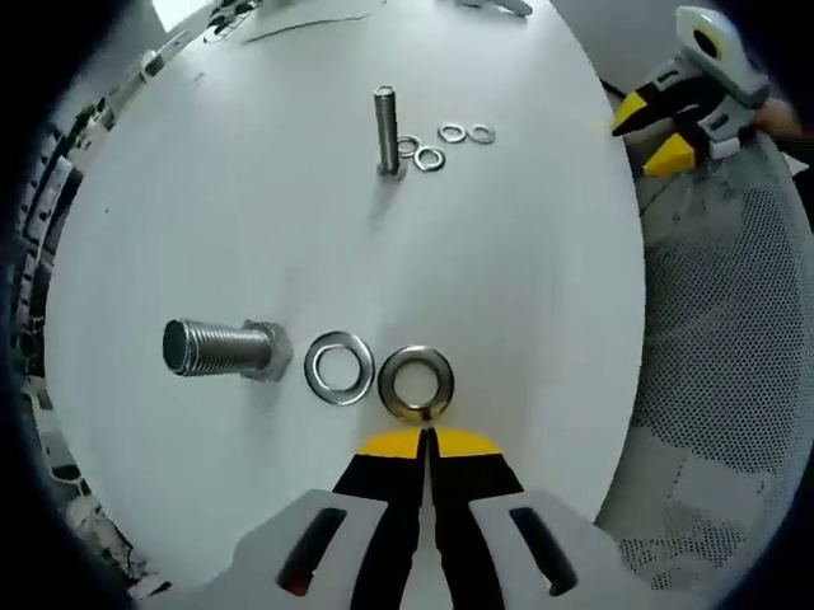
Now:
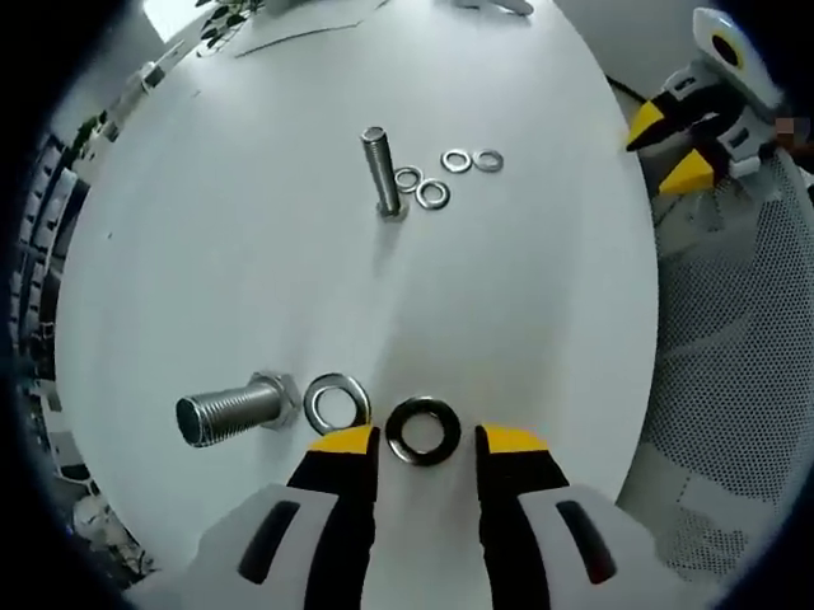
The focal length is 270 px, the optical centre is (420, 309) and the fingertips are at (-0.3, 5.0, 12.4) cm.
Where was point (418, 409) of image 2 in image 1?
[411, 359]
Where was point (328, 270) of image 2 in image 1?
[327, 224]
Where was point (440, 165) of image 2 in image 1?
[437, 136]
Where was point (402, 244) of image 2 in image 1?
[399, 202]
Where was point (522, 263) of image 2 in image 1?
[512, 225]
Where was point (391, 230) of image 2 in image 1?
[388, 189]
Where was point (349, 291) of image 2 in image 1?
[347, 244]
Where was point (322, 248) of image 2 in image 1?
[322, 204]
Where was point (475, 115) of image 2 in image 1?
[471, 96]
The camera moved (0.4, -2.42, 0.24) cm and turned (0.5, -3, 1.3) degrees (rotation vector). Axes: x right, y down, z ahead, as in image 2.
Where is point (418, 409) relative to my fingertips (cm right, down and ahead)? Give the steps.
Match in image 1: (411, 359)
Lens distortion: too large to triangulate
Depth by eye ≈ 12.7 cm
Right of the camera ≈ -0.1 cm
Down from the camera ≈ 5.0 cm
From the fingertips = (right, down, depth) - fingertips = (-0.1, 5.0, 12.7) - (-0.3, 5.0, 12.4) = (0.2, 0.0, 0.3) cm
Would closing now pinch that exact spot? yes
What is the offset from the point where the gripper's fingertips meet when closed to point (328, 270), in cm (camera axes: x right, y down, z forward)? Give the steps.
Match in image 1: (327, 224)
Lens distortion: too large to triangulate
Depth by eye ≈ 14.0 cm
Right of the camera ≈ -5.0 cm
Down from the camera ≈ -2.1 cm
From the fingertips = (right, down, depth) - fingertips = (-5.0, -2.1, 14.0) - (-0.3, 5.0, 12.4) = (-4.7, -7.1, 1.6) cm
Would closing now pinch that exact spot? no
